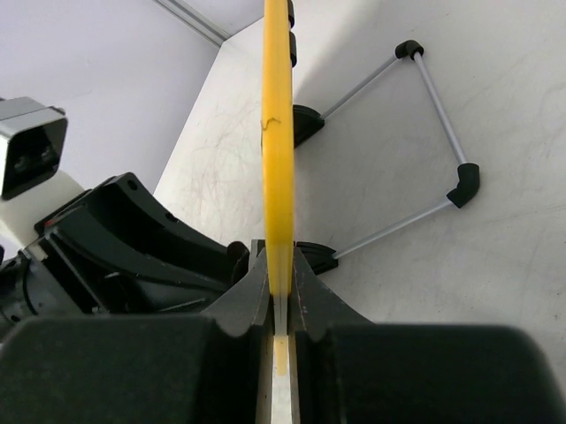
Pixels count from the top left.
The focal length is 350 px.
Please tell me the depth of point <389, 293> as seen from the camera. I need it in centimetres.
21.2 cm
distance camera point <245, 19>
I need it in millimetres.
676 mm
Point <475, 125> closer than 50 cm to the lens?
yep
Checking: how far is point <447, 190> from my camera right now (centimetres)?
20.7 cm
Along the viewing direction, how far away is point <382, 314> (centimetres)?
21.1 cm
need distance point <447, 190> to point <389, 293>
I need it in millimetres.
72 mm
